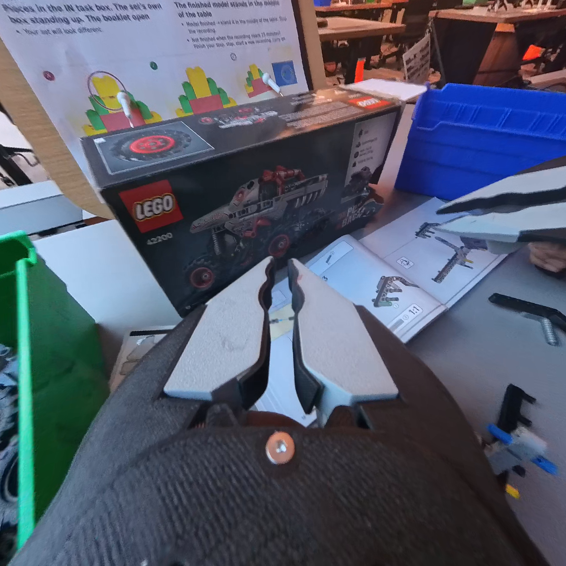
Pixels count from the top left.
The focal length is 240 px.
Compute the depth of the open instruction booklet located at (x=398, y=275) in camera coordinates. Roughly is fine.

24 cm

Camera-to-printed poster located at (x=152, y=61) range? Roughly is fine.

23 cm

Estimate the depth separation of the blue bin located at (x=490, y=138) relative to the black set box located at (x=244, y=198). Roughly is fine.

10 cm

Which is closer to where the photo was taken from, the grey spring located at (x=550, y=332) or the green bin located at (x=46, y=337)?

the green bin

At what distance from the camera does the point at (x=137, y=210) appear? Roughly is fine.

15 cm

